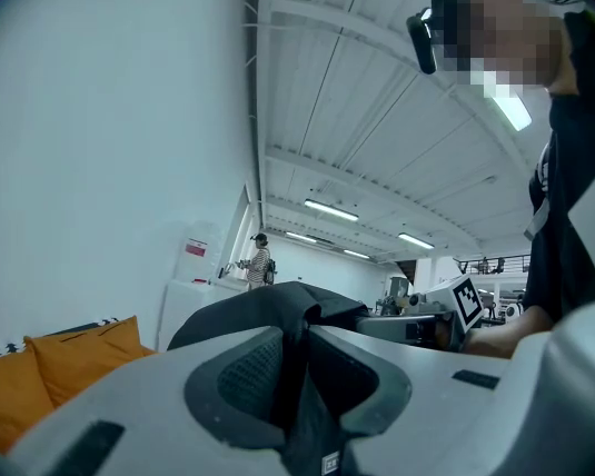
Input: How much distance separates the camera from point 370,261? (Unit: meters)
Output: 5.52 meters
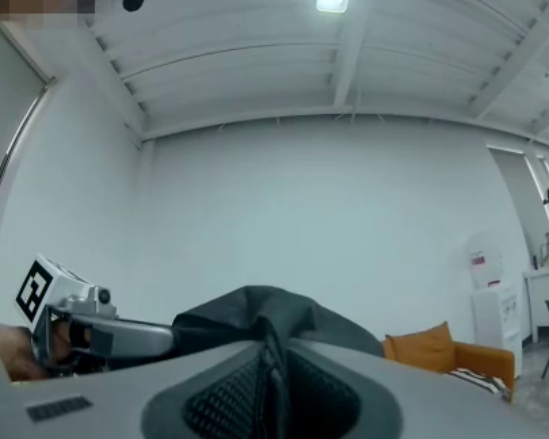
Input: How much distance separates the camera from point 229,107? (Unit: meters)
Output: 1.78 meters
